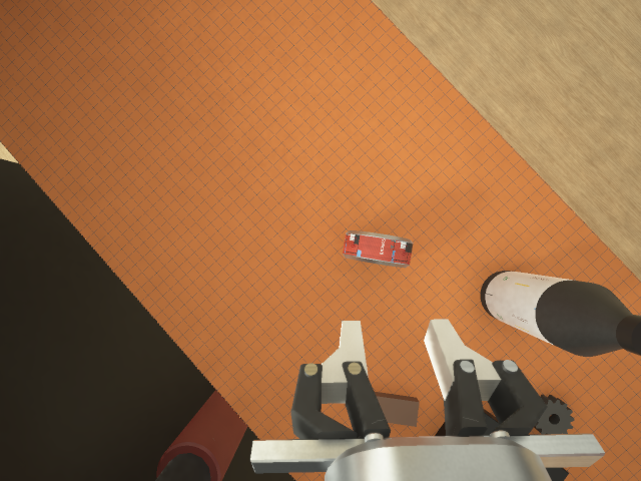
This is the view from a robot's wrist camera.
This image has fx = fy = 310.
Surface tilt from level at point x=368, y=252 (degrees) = 21 deg
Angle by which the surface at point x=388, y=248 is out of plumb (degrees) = 81 deg
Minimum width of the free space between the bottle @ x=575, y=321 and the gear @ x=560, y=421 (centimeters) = 10.7 centimetres
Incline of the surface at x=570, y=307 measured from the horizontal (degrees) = 61 deg
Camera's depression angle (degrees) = 87 deg
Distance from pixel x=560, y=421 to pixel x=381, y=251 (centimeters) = 34.0 centimetres
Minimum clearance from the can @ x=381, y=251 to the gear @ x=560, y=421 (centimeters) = 25.9 centimetres
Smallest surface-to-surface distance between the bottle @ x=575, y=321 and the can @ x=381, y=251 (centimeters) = 11.5 centimetres
